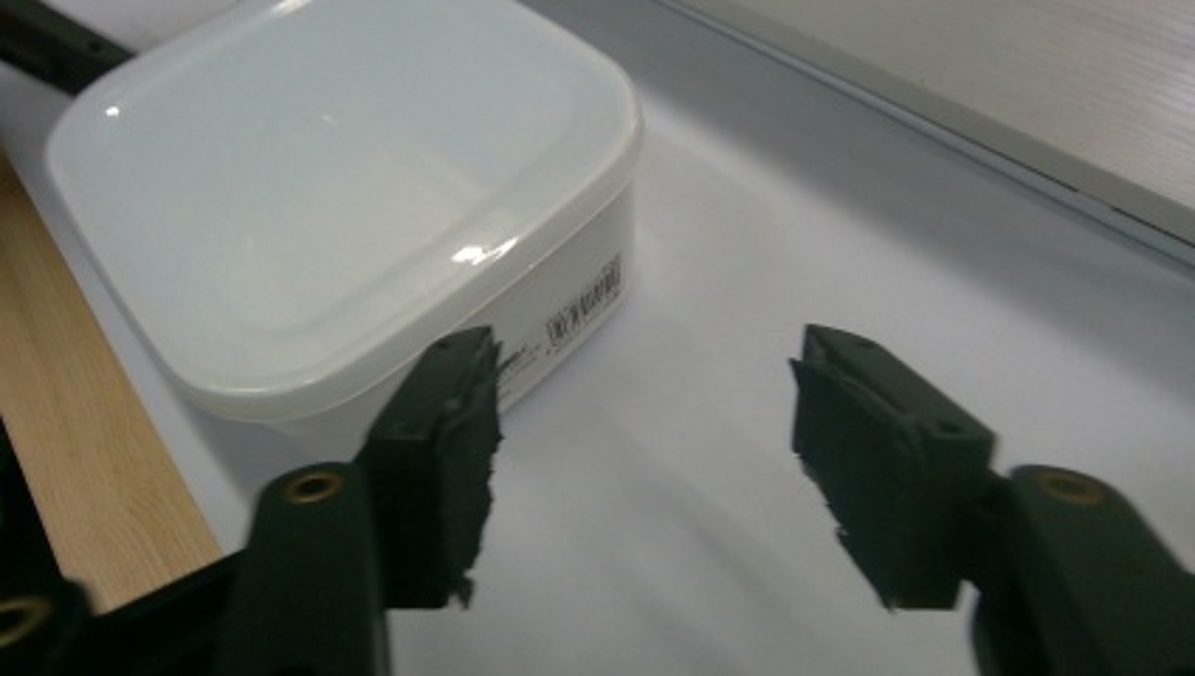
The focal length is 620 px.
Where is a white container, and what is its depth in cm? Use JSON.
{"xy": [342, 170], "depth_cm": 13.9}
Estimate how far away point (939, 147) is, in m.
0.201
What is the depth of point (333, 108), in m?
0.148
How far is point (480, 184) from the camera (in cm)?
13.4
